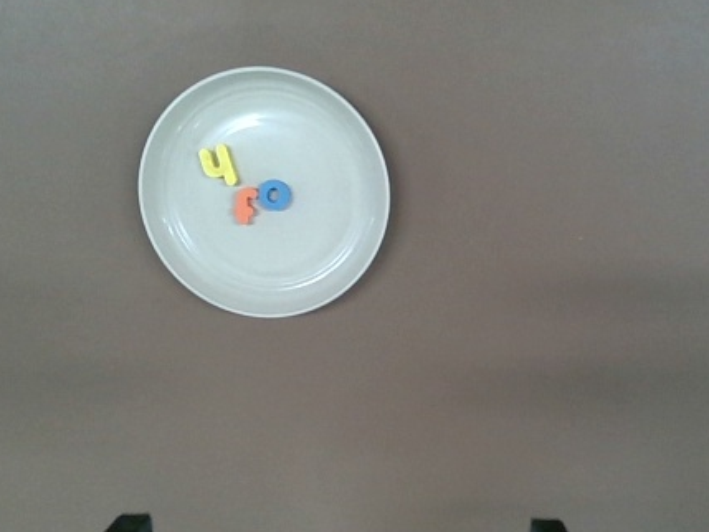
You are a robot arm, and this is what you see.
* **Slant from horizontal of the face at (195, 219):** 7 deg
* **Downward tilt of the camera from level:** 77 deg
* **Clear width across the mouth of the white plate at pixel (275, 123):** 18.9 cm
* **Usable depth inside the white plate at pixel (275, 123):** 2.0 cm
